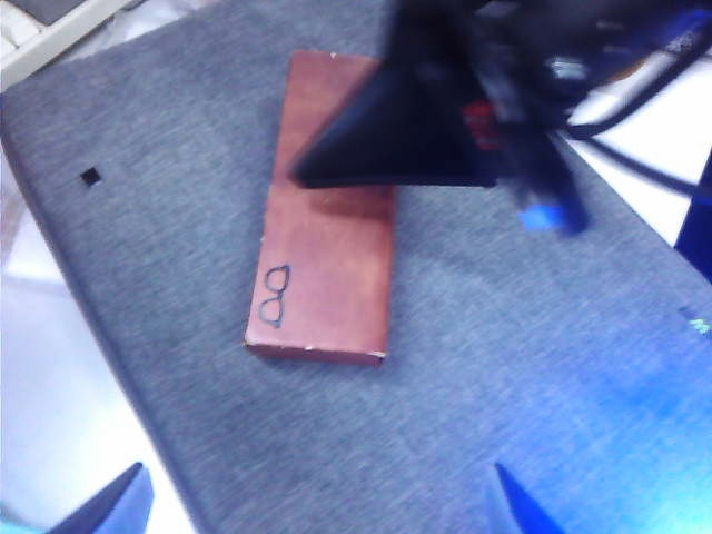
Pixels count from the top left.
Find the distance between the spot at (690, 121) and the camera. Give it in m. 0.326
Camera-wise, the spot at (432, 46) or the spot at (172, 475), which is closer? spot at (432, 46)
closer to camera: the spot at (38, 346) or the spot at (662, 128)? spot at (38, 346)
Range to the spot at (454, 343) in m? 0.246
